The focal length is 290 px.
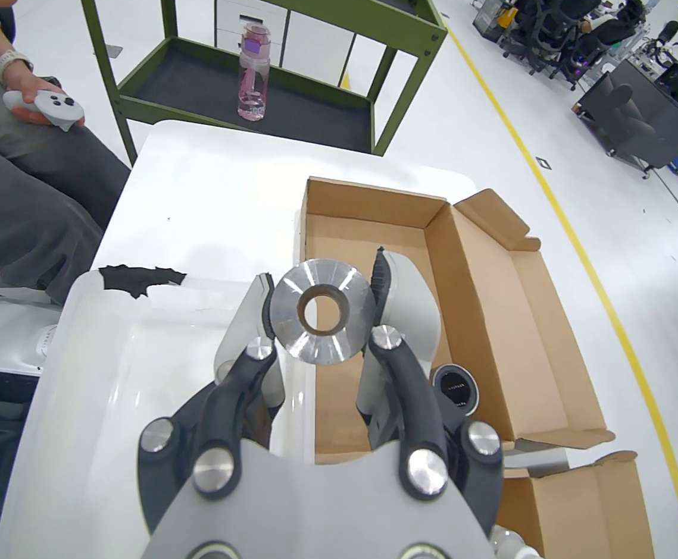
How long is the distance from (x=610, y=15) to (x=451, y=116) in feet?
9.218

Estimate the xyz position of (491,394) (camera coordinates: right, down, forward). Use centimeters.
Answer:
(16.7, 12.7, 31.1)

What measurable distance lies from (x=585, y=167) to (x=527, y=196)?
1118mm

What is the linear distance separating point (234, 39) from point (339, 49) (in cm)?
61.1

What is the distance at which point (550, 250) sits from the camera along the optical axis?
159.3cm

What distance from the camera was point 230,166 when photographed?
437mm

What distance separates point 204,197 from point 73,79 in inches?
63.84

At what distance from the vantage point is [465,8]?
12.366 ft

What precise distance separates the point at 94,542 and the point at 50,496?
0.183 ft

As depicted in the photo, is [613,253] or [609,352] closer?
[609,352]

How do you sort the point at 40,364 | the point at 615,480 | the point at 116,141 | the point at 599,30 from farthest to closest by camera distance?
the point at 599,30
the point at 116,141
the point at 40,364
the point at 615,480

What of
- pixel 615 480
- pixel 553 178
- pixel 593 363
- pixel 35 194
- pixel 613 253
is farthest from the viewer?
pixel 553 178

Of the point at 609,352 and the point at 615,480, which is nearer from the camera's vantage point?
the point at 615,480

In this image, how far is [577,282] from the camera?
154.1 centimetres

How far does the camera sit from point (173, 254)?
35.1 centimetres

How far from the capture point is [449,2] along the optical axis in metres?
3.681

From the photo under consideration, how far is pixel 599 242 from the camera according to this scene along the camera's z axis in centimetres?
179.8

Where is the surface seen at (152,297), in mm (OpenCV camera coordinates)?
(-175, 17, 258)

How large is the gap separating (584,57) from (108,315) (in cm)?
508.9

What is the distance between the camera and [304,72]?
5.607 ft

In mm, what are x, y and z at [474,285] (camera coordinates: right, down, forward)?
(170, 8, 359)

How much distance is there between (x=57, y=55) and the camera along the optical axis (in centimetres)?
128.6

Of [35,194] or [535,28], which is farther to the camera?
[535,28]
